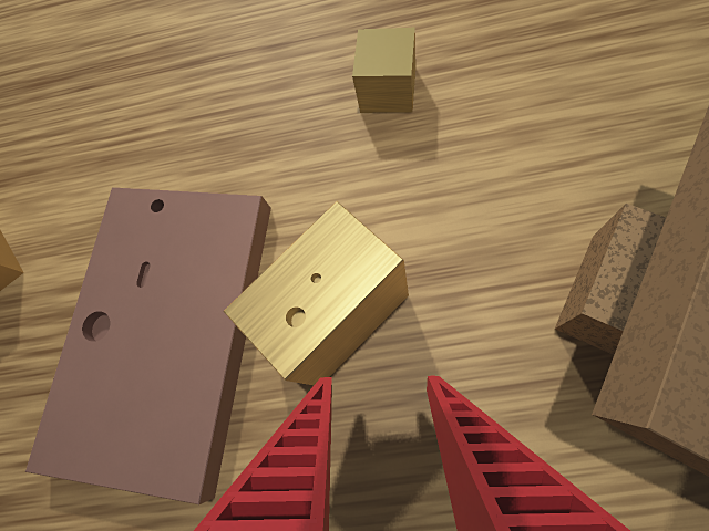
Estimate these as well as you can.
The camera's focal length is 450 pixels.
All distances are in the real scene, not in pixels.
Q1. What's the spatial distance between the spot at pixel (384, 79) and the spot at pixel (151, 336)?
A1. About 20.1 cm.

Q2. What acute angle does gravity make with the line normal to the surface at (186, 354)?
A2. About 0 degrees.

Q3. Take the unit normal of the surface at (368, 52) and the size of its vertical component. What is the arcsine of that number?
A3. About 90 degrees.

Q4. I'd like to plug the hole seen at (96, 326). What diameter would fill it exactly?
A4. About 1.8 cm.

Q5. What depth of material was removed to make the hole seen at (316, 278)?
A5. About 0.6 cm.

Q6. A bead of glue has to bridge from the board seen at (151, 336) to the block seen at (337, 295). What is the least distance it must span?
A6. About 1.5 cm.

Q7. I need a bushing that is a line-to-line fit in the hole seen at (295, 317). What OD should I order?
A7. About 0.9 cm.

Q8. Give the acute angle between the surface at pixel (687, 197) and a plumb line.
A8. About 16 degrees.

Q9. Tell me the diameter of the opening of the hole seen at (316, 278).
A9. About 0.5 cm.

